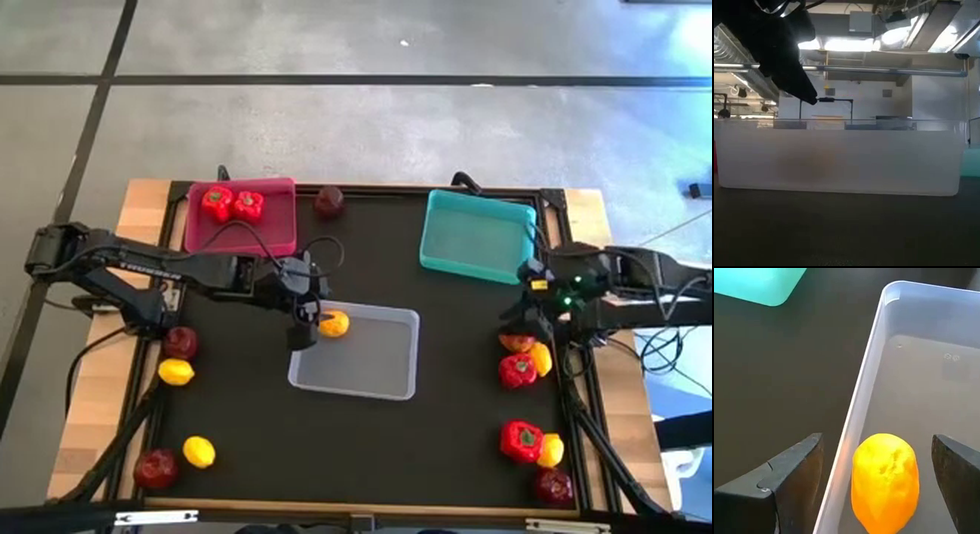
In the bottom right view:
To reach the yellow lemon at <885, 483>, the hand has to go right.
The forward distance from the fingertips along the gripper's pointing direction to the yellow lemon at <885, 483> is 4.3 centimeters.
